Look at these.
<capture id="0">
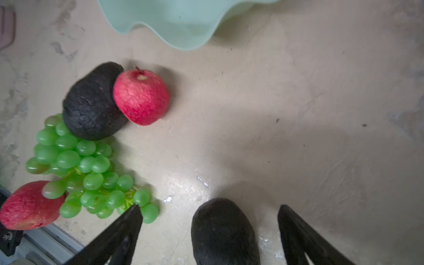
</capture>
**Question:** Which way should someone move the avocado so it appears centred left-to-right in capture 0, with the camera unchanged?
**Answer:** right

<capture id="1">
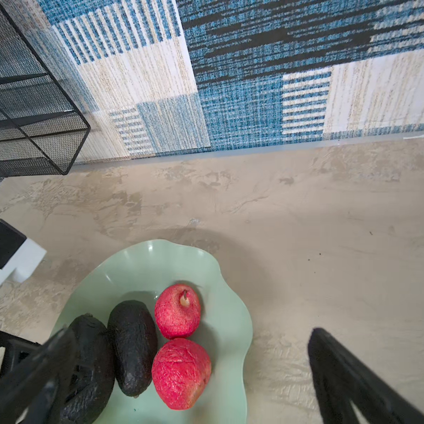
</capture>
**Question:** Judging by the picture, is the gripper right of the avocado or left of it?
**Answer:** right

